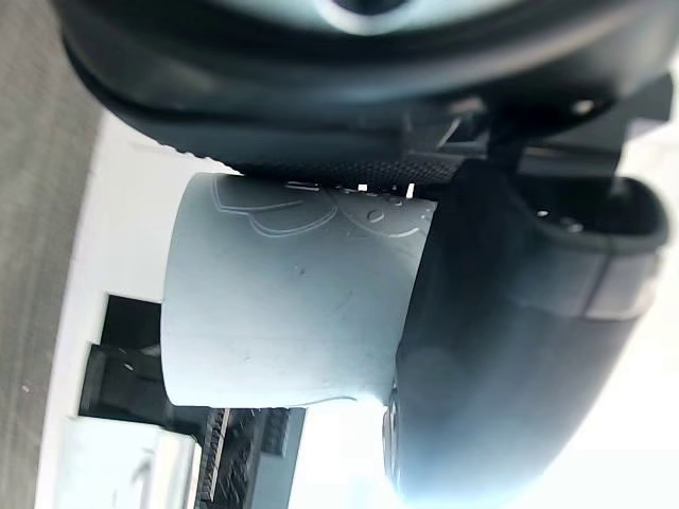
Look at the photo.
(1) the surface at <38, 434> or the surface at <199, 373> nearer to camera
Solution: The surface at <199, 373> is the nearer one.
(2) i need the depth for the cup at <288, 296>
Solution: The cup at <288, 296> sits about 77 mm away.
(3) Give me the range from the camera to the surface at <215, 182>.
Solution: I'd say 85 mm.
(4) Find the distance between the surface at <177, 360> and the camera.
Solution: It's about 76 mm away.
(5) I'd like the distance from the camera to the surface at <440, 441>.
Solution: Roughly 64 mm from the viewpoint.
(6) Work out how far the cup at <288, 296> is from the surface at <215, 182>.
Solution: Close to 38 mm.
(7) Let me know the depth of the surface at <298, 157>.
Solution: 65 mm or so.
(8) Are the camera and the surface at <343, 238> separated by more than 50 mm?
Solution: yes
